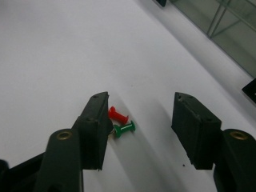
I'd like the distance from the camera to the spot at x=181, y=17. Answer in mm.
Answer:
about 147 mm
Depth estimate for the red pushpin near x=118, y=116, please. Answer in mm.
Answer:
about 115 mm
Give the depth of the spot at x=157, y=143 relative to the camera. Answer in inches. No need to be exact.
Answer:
about 4 in
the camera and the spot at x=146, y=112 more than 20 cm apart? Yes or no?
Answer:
no
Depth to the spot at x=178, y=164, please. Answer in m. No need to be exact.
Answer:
about 0.10 m
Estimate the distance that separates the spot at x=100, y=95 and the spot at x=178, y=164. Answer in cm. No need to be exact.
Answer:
about 6 cm
